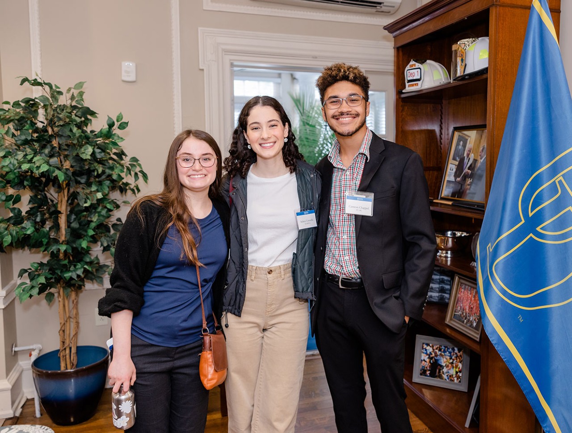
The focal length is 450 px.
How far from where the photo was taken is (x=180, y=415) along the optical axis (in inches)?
62.7

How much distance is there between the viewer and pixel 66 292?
108 inches

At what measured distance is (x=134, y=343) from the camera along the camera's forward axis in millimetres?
1549

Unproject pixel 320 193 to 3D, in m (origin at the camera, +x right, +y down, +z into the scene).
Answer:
(0.15, -0.10, 1.96)

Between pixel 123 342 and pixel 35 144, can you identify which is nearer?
pixel 123 342

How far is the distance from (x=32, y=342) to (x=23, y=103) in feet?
5.01

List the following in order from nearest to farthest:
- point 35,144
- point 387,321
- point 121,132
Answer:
point 387,321
point 35,144
point 121,132

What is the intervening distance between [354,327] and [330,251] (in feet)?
1.08

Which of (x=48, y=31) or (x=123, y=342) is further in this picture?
(x=48, y=31)

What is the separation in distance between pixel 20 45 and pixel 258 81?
6.05 ft

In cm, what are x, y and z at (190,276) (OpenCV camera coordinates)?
(-33, 21, 160)

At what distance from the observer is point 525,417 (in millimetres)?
2090

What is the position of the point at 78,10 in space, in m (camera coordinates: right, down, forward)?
(-1.30, -1.29, 2.86)

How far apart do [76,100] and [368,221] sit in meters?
1.81

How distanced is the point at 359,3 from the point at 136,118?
1.80 meters

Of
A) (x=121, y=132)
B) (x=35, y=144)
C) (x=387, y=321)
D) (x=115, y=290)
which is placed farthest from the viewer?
(x=121, y=132)

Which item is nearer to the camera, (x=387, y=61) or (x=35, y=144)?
(x=35, y=144)

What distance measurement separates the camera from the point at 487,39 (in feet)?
6.89

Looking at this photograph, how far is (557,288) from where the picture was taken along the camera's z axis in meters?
1.66

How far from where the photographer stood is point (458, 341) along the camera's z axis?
236cm

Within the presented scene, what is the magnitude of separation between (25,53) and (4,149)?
2.51ft

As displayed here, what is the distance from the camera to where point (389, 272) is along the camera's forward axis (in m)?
1.81

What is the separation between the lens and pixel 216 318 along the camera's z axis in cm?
177
